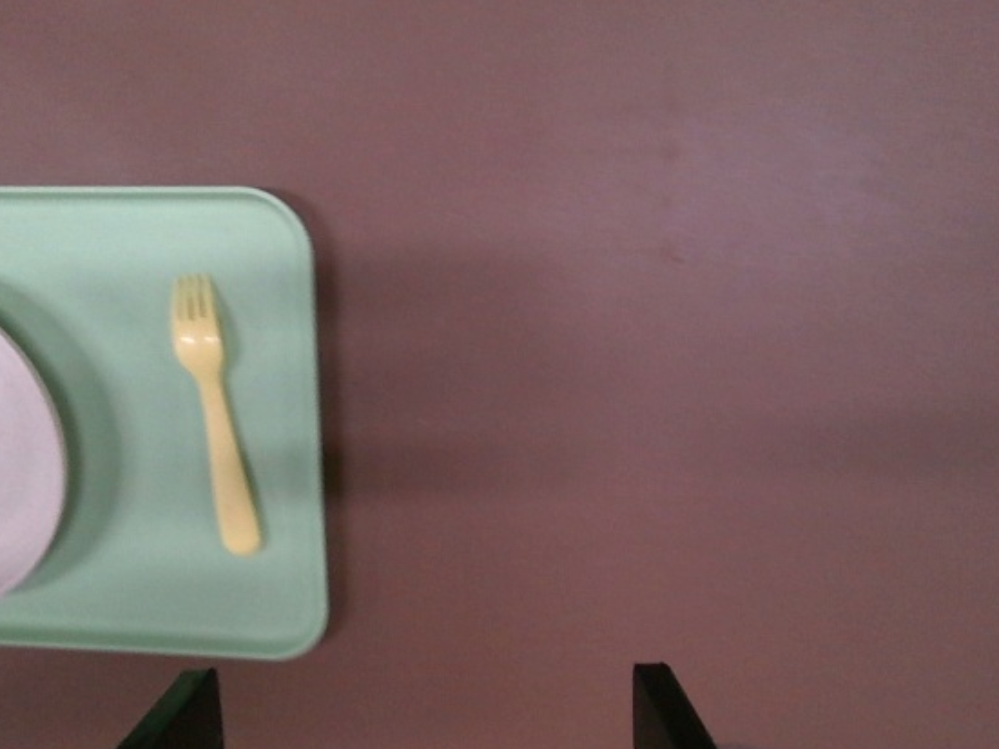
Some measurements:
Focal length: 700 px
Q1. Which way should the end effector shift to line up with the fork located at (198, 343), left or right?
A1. Left

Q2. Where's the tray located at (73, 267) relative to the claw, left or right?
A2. Left

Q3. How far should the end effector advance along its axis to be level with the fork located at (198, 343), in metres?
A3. 0.220 metres

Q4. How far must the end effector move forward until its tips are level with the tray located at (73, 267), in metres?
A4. 0.224 metres

